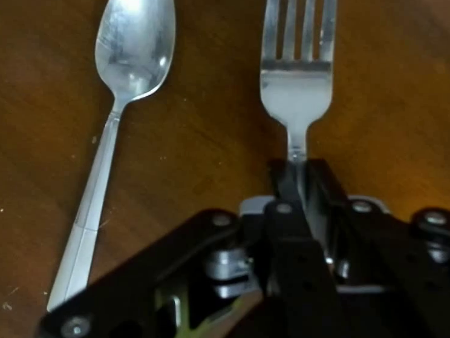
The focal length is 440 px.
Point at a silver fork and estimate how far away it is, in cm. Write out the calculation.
Pixel: (297, 78)
Opposite edges: (262, 51), (332, 54)
Apparent size = √((332 - 262)² + (54 - 51)²) = 70 px
Physical size ≈ 2.8 cm
Distance = focal length · physical size / apparent size = 440 · 2.8 / 70 = 17.6 cm
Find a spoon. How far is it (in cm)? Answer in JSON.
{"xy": [135, 34], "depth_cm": 18.6}
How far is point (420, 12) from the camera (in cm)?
19.9
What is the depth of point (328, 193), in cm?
14.0
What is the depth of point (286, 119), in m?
0.173
